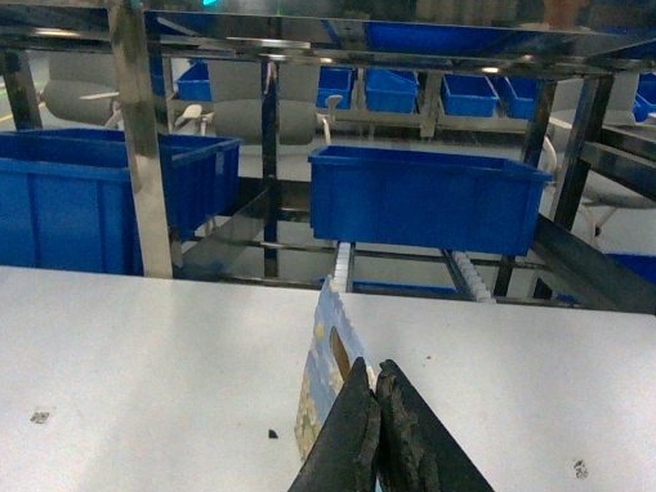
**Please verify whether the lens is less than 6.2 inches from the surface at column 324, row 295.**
No

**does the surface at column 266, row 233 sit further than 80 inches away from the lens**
No

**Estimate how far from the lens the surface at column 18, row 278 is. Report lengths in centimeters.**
64.1 centimeters

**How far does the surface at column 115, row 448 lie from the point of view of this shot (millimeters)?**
424 millimeters

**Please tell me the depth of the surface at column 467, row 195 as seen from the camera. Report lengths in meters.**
0.994 meters

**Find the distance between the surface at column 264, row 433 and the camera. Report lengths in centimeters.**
44.3 centimeters

